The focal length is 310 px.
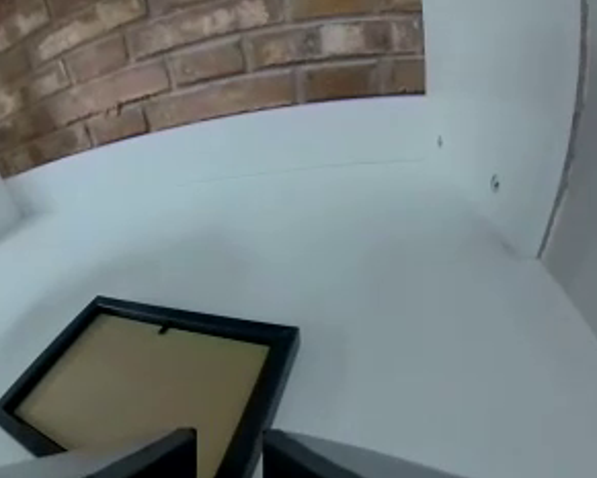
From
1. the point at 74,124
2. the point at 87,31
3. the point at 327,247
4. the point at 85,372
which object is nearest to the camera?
the point at 85,372

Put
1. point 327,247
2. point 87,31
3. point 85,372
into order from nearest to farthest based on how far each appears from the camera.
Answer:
point 85,372 → point 327,247 → point 87,31

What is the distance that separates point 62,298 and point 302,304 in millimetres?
210

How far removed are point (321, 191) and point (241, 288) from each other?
0.158m

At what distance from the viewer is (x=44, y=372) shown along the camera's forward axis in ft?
0.494

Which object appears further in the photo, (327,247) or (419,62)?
(419,62)

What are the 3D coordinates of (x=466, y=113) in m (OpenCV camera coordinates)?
(0.168, -0.124, 0.296)

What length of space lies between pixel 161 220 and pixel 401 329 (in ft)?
0.873

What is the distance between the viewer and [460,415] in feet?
0.426

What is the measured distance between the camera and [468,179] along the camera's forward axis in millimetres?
303

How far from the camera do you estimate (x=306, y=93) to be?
0.462 metres

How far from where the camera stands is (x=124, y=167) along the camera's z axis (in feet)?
1.365

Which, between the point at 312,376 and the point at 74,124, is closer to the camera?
the point at 312,376

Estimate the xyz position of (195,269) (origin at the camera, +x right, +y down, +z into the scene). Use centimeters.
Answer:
(-8.1, 2.4, 23.6)

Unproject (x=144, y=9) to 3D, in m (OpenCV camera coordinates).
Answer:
(-0.210, -0.358, 0.383)

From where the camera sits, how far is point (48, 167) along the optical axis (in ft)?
1.373

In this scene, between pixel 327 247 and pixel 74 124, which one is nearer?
pixel 327 247

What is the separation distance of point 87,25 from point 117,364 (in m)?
0.533

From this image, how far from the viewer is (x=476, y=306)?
185mm

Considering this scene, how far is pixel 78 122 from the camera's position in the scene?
18.23 inches

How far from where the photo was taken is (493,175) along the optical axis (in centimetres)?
26.1

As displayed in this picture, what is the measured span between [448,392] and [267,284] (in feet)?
0.425

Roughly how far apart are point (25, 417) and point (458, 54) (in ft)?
1.527
